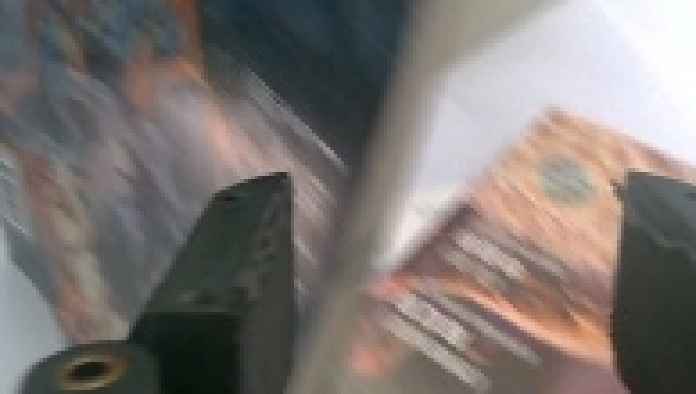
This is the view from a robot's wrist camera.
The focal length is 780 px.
the point at (1, 359) depth value = 273 millimetres
estimated 3D distance, the point at (579, 5) to the point at (590, 170) = 156 millimetres
the point at (561, 277) z distance from camera = 254 millimetres
the point at (661, 252) depth (from camera) = 83 millimetres
the point at (134, 284) depth value = 217 millimetres
depth offset the point at (579, 5) relative to the point at (263, 306) = 330 millimetres
camera range to the point at (590, 170) = 287 millimetres
